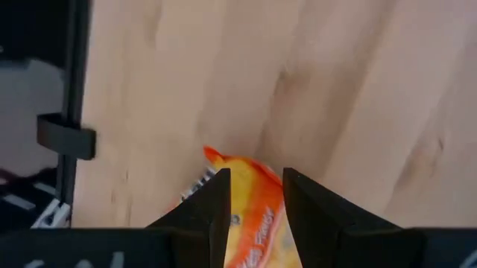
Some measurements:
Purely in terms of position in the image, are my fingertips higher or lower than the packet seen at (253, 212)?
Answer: Higher.
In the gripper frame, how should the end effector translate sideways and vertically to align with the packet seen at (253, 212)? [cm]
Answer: Left 0.2 cm / down 2.8 cm.
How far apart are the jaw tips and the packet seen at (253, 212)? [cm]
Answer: Around 3.1 cm.
